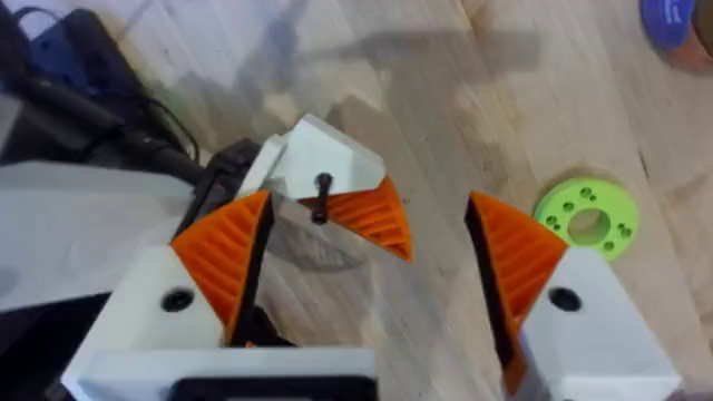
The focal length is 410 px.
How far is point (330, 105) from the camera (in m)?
0.375
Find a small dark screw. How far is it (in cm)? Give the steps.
Pixel: (323, 182)
Opposite edges: (317, 224), (325, 172)
Apparent size = sqrt((325 - 317)^2 + (224 - 172)^2) = 53 px
Actual size: about 2.8 cm
Depth = focal length * actual size / apparent size = 410 * 2.8 / 53 = 21.7 cm
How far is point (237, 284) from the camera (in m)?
0.126
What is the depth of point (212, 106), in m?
0.383
